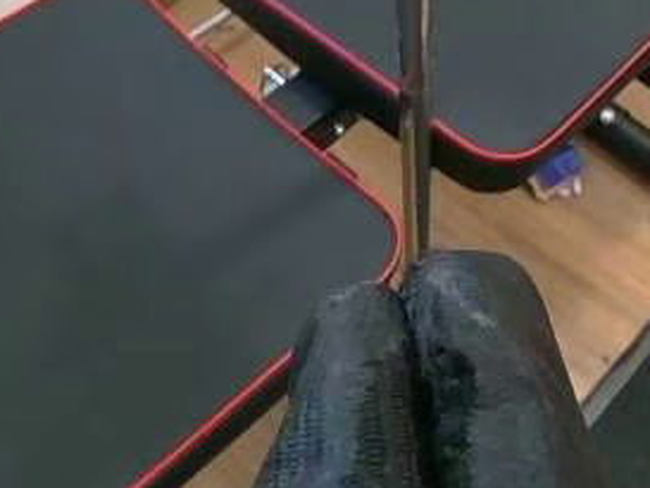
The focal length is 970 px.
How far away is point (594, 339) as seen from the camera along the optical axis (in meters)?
0.971

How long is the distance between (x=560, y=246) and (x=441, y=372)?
3.184 ft

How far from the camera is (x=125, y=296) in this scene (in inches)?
20.05

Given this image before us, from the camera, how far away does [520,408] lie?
74 millimetres

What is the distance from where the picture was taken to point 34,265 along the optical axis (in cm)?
51.7

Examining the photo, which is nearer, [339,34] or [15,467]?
[15,467]

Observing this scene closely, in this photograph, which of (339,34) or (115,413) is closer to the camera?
(115,413)

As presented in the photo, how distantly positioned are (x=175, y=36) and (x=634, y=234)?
2.041 feet

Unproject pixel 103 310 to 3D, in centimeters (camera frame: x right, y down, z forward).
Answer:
(-11.2, 3.3, 50.5)

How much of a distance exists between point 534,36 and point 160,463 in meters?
0.327

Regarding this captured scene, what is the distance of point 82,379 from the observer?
48.6 cm

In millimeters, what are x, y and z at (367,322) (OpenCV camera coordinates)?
(4, 7, 86)

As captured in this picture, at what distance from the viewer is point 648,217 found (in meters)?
1.054

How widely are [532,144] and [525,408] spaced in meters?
0.487

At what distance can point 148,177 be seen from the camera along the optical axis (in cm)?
54.8

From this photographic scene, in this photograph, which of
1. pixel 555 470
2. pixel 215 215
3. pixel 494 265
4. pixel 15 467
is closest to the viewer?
pixel 555 470

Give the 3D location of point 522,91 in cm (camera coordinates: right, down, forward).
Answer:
(11.6, -8.9, 55.9)

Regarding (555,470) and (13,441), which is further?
(13,441)

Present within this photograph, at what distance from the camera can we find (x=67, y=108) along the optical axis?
0.572 m

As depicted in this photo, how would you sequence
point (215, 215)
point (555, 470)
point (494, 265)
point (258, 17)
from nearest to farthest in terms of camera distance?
point (555, 470) < point (494, 265) < point (215, 215) < point (258, 17)

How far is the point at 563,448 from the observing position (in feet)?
0.232

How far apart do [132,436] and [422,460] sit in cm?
41.6

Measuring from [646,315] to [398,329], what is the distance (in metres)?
0.961
